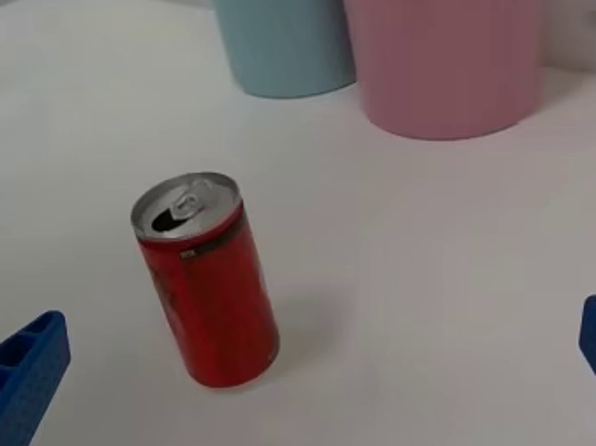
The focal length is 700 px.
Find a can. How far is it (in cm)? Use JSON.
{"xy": [208, 277], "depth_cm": 31.7}
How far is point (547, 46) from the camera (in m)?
0.606
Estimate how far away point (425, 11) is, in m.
0.480
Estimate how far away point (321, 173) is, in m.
0.518
